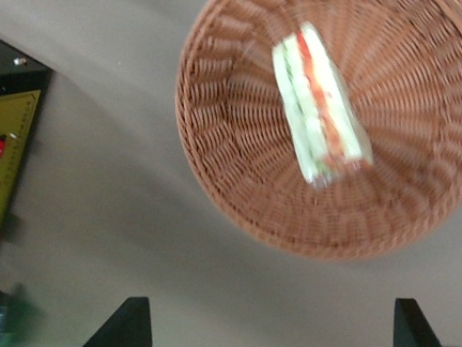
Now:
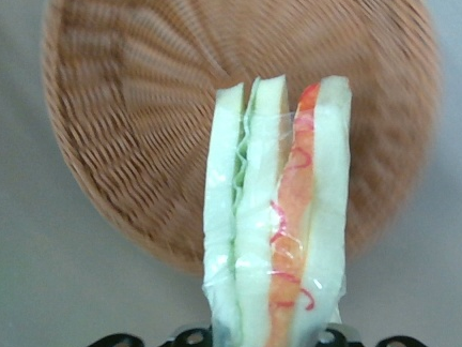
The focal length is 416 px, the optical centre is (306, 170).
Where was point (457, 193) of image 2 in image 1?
out of view
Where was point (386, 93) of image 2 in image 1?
[445, 71]
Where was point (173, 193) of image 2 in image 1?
[301, 206]
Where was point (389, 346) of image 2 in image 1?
on the gripper
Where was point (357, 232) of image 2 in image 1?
[461, 180]
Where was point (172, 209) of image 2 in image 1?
[305, 218]
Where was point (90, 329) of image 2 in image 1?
[258, 343]
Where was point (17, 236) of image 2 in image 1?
[178, 288]
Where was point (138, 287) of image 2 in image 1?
[288, 294]
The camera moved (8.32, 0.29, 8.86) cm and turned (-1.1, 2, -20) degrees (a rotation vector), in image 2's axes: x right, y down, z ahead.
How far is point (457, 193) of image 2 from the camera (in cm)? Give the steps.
In image 1: out of view, so can't triangulate
Depth by eye ~ 33.2 cm
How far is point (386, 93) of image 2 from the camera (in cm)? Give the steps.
In image 1: (445, 71)
Lens distortion: small
Corrected for the turn = (445, 71) rotated by (1.1, -2, 20) degrees = (456, 115)
Disparity in x = 456 - 386 = 70 px
Pixels from centre = 456 - 306 = 150 px
Depth = (focal length * move right - pixels from centre * move ahead) / disparity = (416 * 8.32 - 150 * 8.86) / 70 = (3461.12 - 1329) / 70 = 2132.12 / 70 = 30.5 cm
